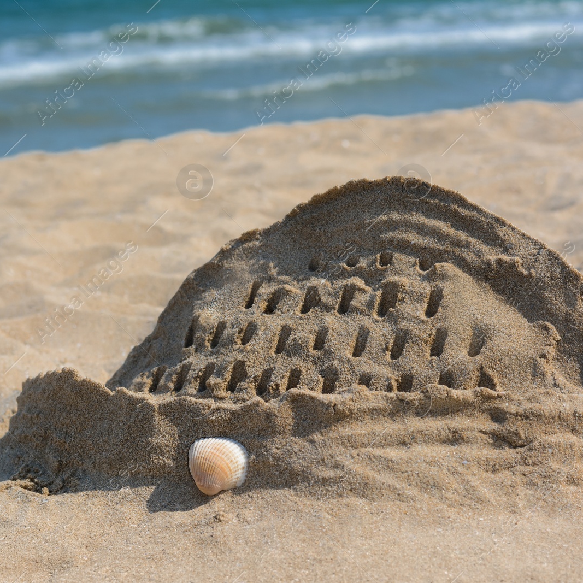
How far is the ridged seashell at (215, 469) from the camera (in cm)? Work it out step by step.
Endpoints: (188, 466), (248, 466)
Actual span ~ 19.2 cm
Span in pixels = 248 - 188 = 60 px
Focal length ~ 740 px
Depth = focal length * actual span / span in pixels = 740 * 19.2 / 60 = 236.8 cm
